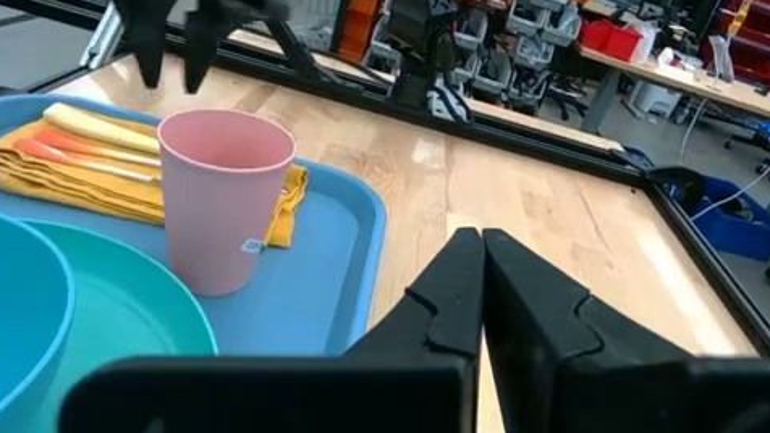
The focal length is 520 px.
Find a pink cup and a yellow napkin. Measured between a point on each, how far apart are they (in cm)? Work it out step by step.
Pink cup: at (227, 151), depth ≈ 34.4 cm
Yellow napkin: at (80, 188), depth ≈ 38.4 cm
Gap in the image plane ≈ 12.8 cm
Depth gap = 38.4 − 34.4 = 4.0 cm
Distance = √(gap in the image plane² + depth gap²) = √(12.8² + 4.0²) = 13.4 cm
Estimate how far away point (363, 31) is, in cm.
254.4
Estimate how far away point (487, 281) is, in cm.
8.5
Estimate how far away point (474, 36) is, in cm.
233.4
